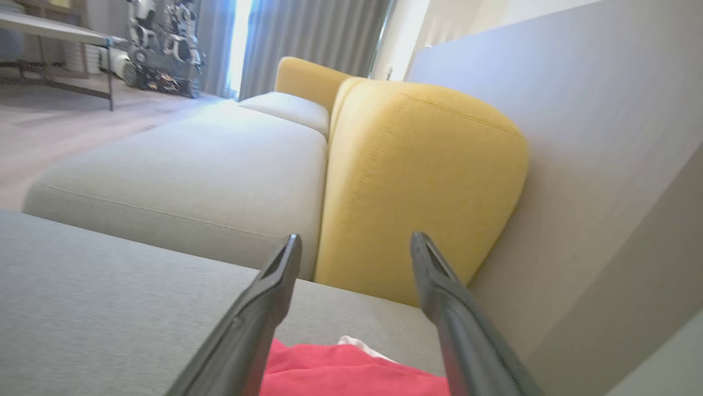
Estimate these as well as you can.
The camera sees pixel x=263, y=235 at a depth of 0.54 m.
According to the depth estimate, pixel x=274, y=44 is 3.10 m from the camera.
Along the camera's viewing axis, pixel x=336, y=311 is 0.36 m out.
